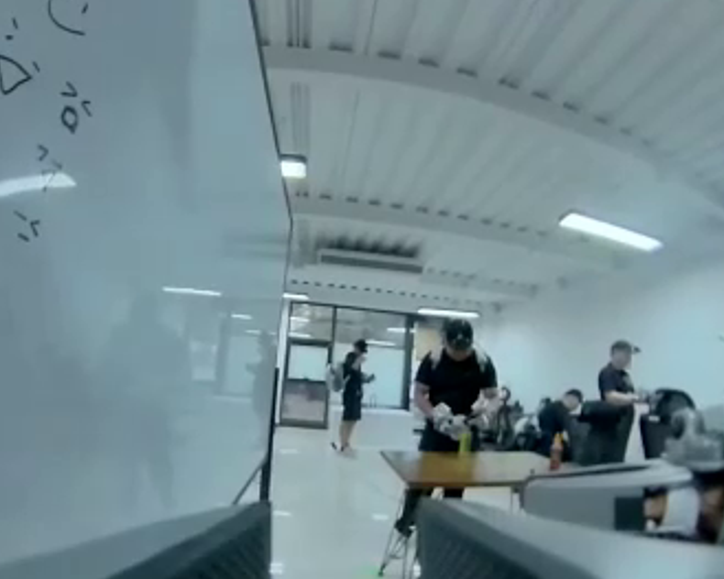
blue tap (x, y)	Not in frame
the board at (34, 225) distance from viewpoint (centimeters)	13
